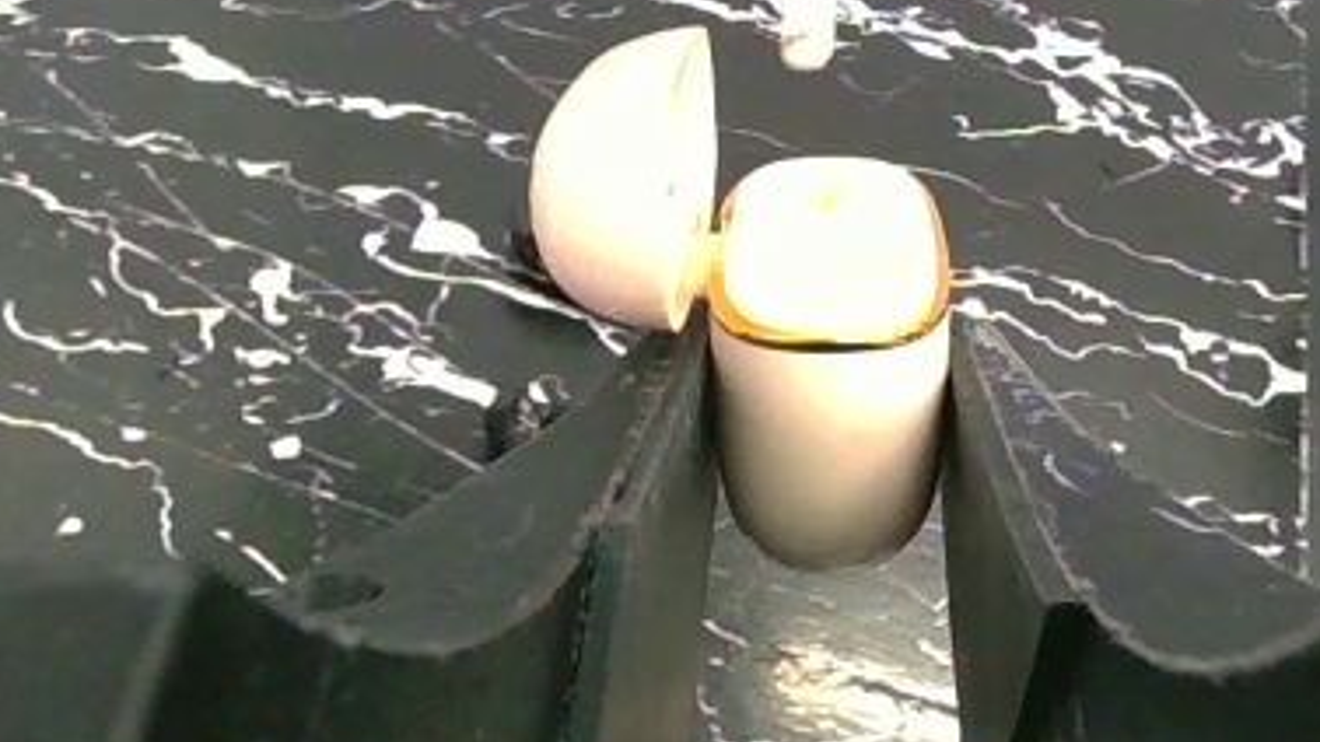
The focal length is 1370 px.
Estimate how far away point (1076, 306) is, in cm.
41.8
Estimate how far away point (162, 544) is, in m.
0.31
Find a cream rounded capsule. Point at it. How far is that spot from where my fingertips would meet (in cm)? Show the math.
Where the fingertips would meet: pixel (824, 358), depth ≈ 14.9 cm
Cream rounded capsule: pixel (824, 274), depth ≈ 12.1 cm
Ahead = object depth - fingertip depth = 12.1 - 14.9 = -2.8 cm
Right of the fingertips ≈ 0.0 cm
Down from the fingertips ≈ -1.1 cm
Total distance = sqrt(ahead^2 + right^2 + down^2) = sqrt((-2.8)^2 + 0.0^2 + (-1.1)^2) = 3.0 cm
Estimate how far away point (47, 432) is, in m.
0.33
